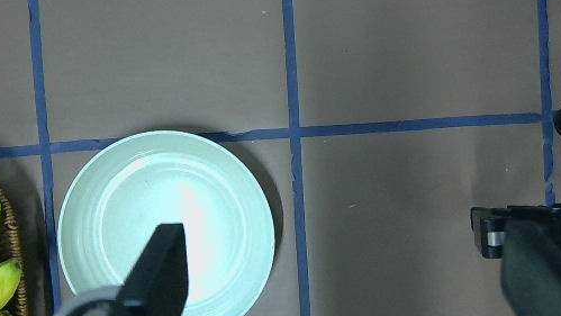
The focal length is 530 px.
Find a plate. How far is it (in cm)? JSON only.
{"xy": [151, 179], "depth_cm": 49.5}
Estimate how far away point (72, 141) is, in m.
0.501
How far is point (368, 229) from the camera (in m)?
0.502
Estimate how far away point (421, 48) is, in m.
0.496
